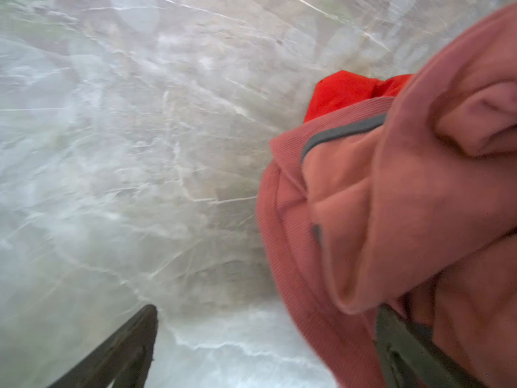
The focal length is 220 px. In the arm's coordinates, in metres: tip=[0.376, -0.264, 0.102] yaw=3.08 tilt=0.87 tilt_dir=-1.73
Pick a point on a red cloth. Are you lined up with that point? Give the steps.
Red cloth: at (343, 89)
Where the gripper would land if lowered straight down: (249, 308)
Error right in the image ≈ 0.090 m
Error up in the image ≈ 0.192 m
Image right, in the arm's axes = (cos(yaw), sin(yaw)) = (cos(3.08), sin(3.08)) = (-0.998, 0.062)
Image up, in the arm's axes = (-sin(yaw), cos(yaw)) = (-0.062, -0.998)
Move = error right × image right + error up × image up = 0.090 × (-0.998, 0.062) + 0.192 × (-0.062, -0.998) = (-0.102, -0.186) m
Target = tip + move = (0.376, -0.264) + (-0.102, -0.186) = (0.274, -0.450) m
Length of the move = √((-0.102)² + (-0.186)²) = 0.212 m
Lined up (within 0.02 m)? 0.212 ≥ 0.02, so no
